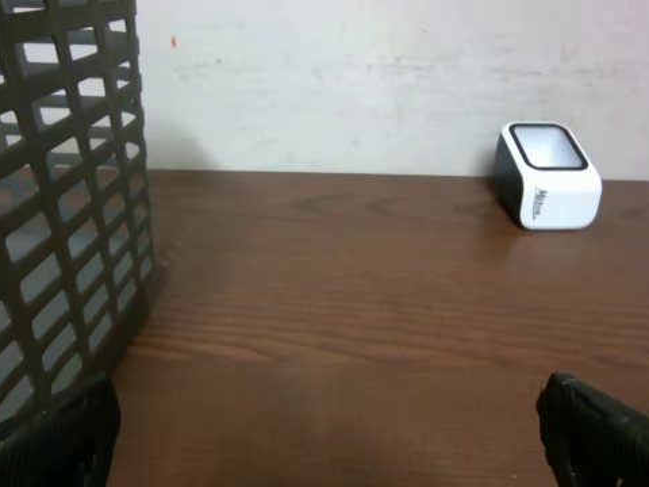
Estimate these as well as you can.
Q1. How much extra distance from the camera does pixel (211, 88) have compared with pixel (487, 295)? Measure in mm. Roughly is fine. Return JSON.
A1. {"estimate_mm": 169}

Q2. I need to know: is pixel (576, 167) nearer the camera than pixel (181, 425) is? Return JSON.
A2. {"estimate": false}

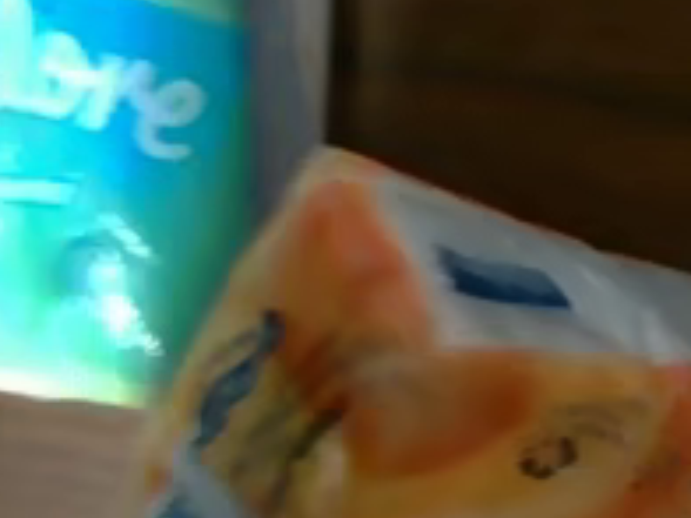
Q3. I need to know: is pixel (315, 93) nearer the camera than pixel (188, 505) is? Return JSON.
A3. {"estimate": false}

